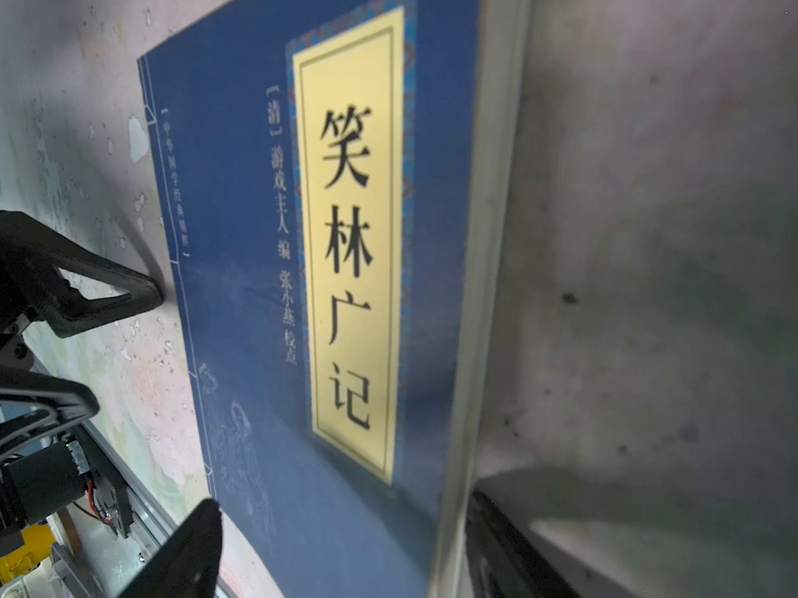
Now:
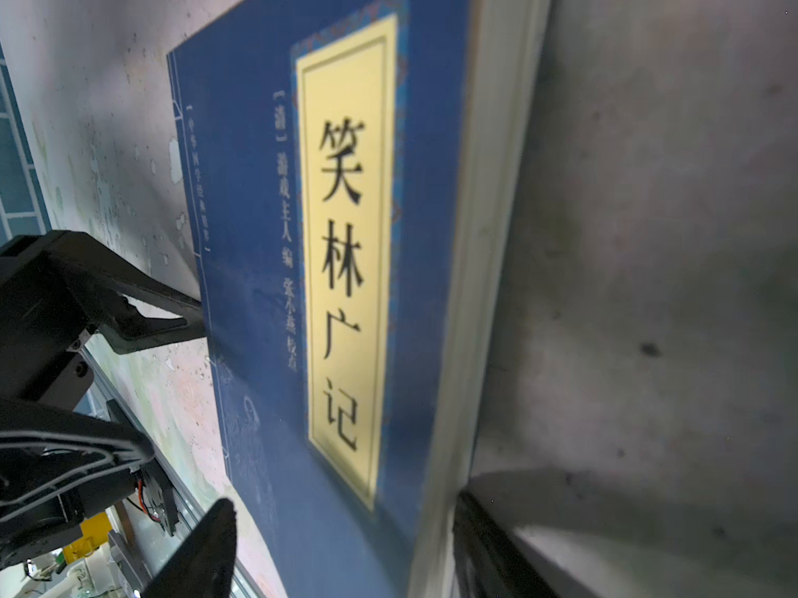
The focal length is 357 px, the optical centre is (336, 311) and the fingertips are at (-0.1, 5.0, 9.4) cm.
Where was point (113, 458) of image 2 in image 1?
[57, 415]
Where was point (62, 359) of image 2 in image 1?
out of view
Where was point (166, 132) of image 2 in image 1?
[126, 109]
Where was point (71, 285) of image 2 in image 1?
[8, 264]
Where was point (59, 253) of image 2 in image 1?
out of view
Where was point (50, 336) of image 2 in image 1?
out of view
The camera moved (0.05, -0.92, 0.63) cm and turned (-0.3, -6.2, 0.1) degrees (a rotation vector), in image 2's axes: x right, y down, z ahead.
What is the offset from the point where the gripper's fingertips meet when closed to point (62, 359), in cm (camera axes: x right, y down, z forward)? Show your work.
In image 1: out of view, so can't triangulate
Estimated depth ≈ 16.4 cm
Right of the camera ≈ -12.7 cm
Down from the camera ≈ 2.0 cm
From the fingertips = (right, down, depth) - fingertips = (-12.7, 2.0, 16.4) - (-0.1, 5.0, 9.4) = (-12.6, -3.0, 7.0) cm
If I closed now, would that point be between the fingertips? no
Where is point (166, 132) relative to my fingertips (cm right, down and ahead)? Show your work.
In image 1: (126, 109)
Lens distortion: small, but non-square pixels can throw off triangulation
Estimated depth ≈ 16.8 cm
Right of the camera ≈ -8.1 cm
Down from the camera ≈ -8.0 cm
From the fingertips = (right, down, depth) - fingertips = (-8.1, -8.0, 16.8) - (-0.1, 5.0, 9.4) = (-8.0, -13.0, 7.4) cm
If I closed now, would that point be between the fingertips? no
